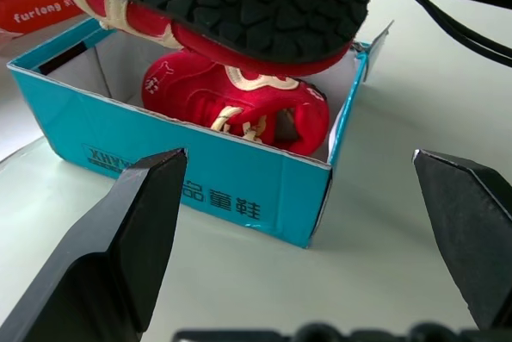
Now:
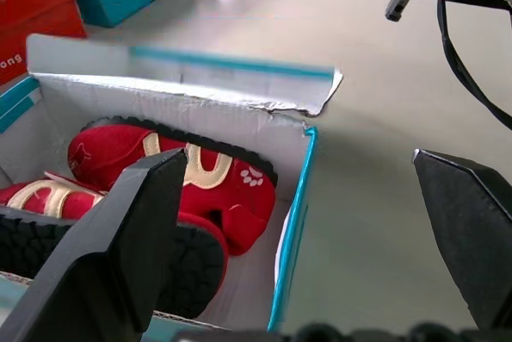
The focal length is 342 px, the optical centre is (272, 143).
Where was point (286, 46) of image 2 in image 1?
hidden
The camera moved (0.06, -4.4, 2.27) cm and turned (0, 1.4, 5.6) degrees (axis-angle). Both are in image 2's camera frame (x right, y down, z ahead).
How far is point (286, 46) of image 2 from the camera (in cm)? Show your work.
Same point in image 1: hidden, so can't triangulate
Estimated depth ≈ 43.6 cm
